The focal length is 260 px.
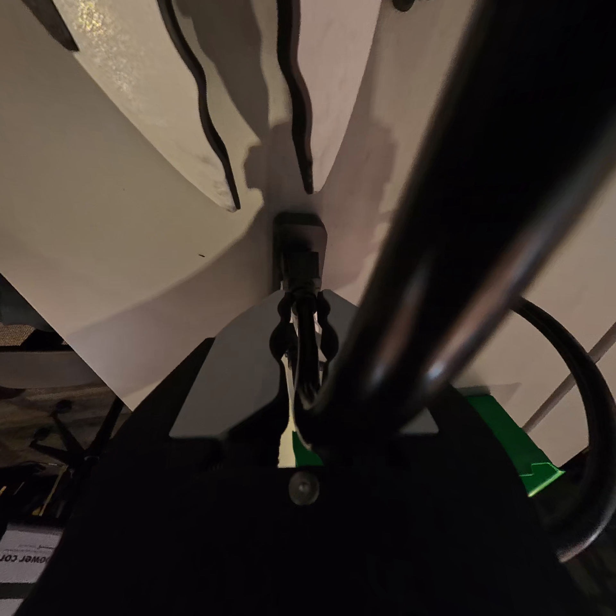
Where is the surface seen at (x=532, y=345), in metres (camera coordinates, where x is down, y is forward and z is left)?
(0.044, 0.304, -0.264)

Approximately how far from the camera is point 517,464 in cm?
28.2

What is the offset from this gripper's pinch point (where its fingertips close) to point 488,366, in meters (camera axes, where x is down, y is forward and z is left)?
(0.080, 0.180, -0.229)

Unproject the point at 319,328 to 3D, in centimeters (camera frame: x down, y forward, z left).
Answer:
(1.3, 16.3, -0.7)

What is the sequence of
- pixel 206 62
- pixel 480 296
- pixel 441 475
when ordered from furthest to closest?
pixel 206 62, pixel 441 475, pixel 480 296

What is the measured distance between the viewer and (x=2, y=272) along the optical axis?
0.671 feet

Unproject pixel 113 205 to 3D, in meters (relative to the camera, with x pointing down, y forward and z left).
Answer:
(-0.071, 0.180, 0.135)

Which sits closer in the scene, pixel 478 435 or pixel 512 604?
pixel 512 604

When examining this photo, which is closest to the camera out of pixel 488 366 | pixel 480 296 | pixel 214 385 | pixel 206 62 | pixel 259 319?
pixel 480 296

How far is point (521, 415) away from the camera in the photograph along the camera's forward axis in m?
0.413

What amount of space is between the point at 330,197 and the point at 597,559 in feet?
5.487

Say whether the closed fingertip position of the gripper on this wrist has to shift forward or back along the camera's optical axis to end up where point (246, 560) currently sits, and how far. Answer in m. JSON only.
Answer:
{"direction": "back", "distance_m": 0.104}

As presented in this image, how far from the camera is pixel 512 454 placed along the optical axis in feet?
0.957

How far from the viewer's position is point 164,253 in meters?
0.204

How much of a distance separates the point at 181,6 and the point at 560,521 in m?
0.243

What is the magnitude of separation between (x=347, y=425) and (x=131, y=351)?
0.283 m

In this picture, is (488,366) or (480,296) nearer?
(480,296)

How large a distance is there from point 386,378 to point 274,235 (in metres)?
0.150

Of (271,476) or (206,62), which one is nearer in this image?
(271,476)

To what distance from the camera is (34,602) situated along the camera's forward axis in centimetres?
4.1

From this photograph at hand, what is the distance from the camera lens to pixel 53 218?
18.3 centimetres

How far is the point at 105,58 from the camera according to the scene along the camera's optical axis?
0.206ft

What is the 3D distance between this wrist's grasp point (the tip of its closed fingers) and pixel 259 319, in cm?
4.5

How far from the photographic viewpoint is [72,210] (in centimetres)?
18.0

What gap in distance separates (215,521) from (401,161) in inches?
8.04

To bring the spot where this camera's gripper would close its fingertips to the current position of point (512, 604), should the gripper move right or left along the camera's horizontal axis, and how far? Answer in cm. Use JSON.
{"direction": "right", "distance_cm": 3.1}

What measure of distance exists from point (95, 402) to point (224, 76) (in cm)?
182.4
